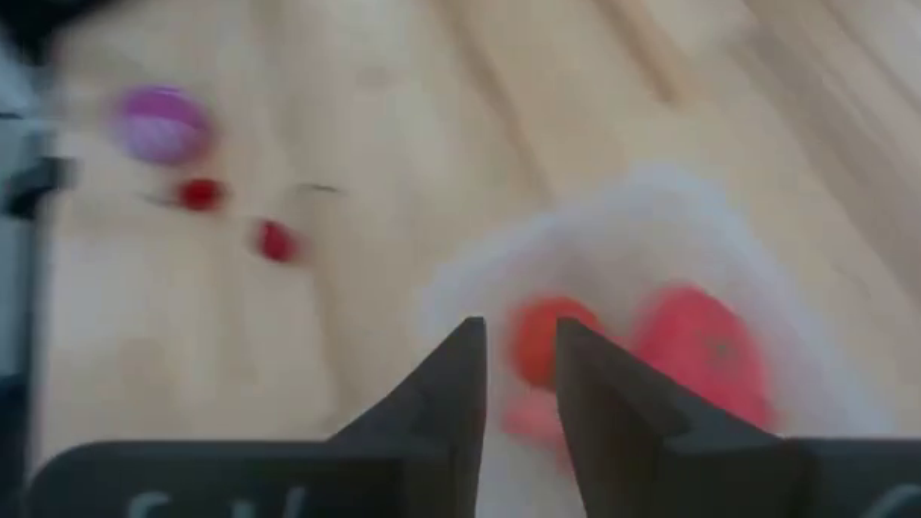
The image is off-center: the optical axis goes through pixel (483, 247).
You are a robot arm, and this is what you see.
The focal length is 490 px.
- Compute the offset of the red cherry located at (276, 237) from the fingertips (where they meet when closed) in the camera frame, x right, y down, z forward, in millimetres.
= -125, -25, 167
